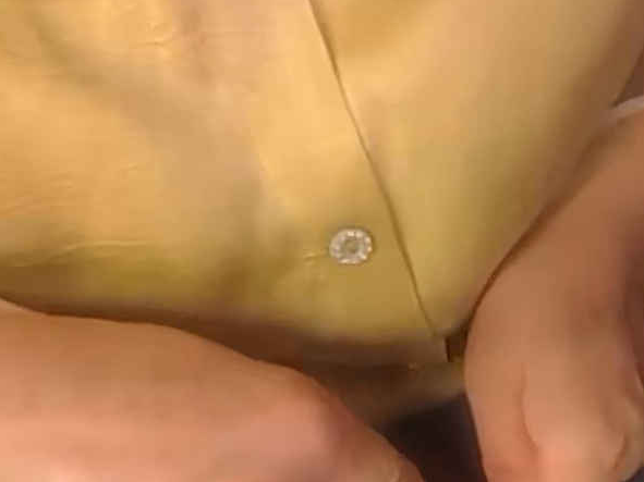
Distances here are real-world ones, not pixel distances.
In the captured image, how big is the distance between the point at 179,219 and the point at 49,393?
5.5cm

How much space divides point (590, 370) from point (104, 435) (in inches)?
5.40

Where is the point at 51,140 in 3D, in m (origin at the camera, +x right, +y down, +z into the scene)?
(-0.058, -0.022, 0.214)

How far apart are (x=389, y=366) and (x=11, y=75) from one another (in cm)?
14.3

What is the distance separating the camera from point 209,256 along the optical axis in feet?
0.79

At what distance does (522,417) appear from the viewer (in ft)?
0.83

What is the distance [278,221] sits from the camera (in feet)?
0.79

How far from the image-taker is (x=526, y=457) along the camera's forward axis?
0.25 m

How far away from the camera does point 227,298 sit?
0.829 ft

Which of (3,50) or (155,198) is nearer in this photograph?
(3,50)

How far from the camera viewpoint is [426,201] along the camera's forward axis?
247 mm

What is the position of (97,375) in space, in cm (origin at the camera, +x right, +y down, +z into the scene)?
(-4.8, 3.1, 20.4)

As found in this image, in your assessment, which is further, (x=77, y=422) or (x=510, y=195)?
(x=510, y=195)

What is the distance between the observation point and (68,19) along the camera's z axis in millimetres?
212

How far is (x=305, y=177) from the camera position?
240mm

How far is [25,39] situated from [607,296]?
6.73 inches

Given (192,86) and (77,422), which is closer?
(77,422)

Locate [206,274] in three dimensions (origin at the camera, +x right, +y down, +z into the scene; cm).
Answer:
(-2.9, 1.0, 24.5)

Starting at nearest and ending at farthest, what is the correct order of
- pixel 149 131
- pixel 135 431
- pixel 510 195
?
1. pixel 135 431
2. pixel 149 131
3. pixel 510 195

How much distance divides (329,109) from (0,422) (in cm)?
10.9

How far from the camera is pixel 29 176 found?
218 mm

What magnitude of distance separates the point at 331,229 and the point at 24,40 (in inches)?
3.35

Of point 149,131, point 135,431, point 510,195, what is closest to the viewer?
point 135,431
